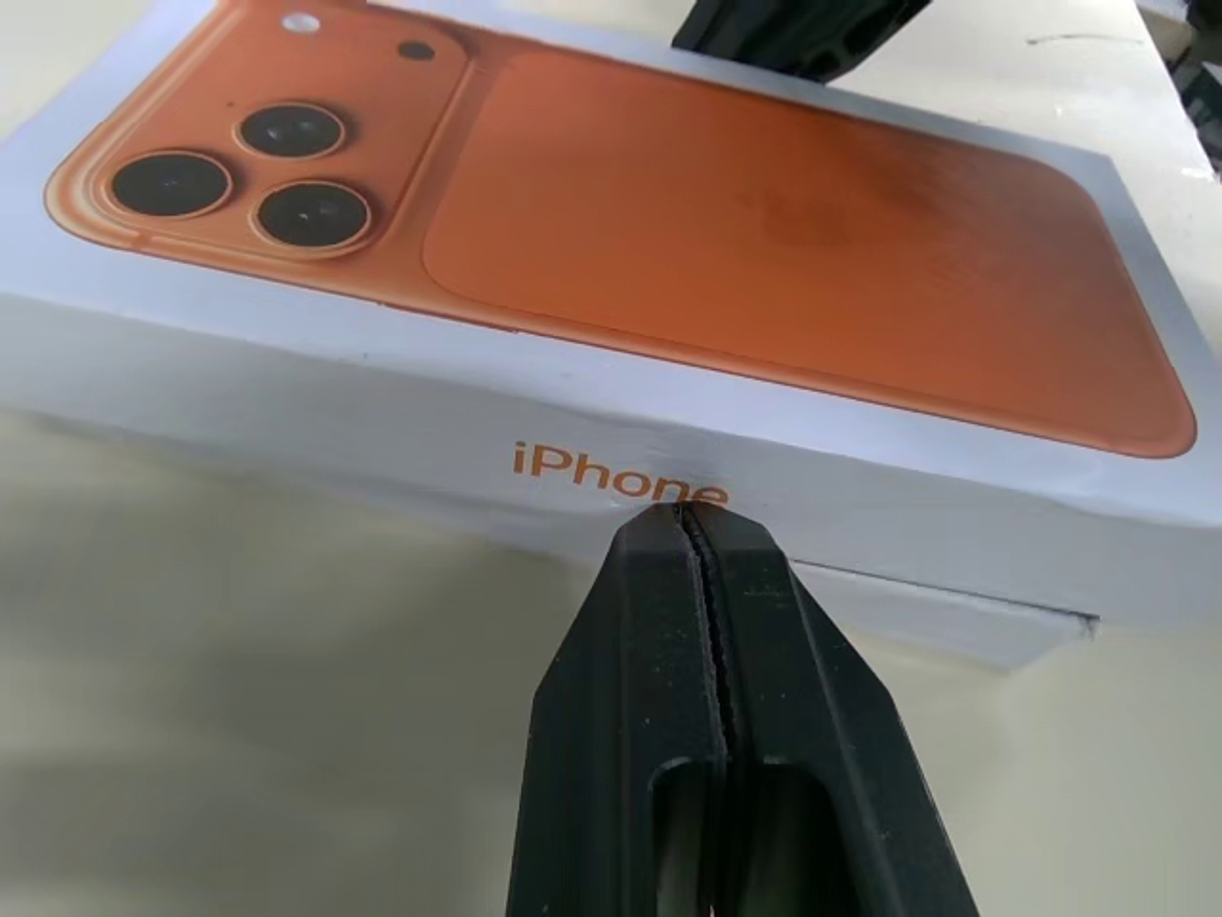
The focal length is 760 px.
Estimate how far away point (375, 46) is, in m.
0.12
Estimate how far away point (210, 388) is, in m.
0.09
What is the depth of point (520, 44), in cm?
13.2
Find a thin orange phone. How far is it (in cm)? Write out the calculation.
Location: (405, 161)
Edge pixels: (128, 100), (1149, 320)
Span in pixels = √((1149 - 128)² + (320 - 100)²) = 1044 px
Actual span ≈ 15.7 cm
Distance = focal length × actual span / span in pixels = 760 × 15.7 / 1044 = 11.4 cm
